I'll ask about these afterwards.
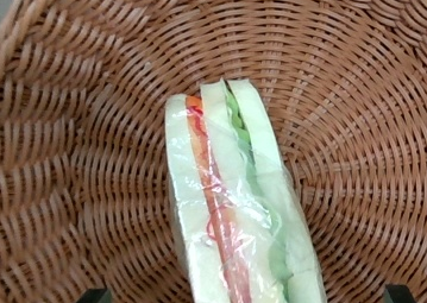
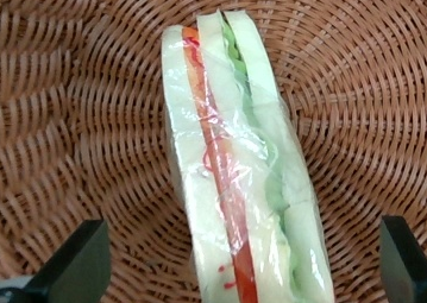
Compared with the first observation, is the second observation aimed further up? No.
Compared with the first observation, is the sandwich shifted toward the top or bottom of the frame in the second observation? Top.
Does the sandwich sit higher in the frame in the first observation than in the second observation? No.
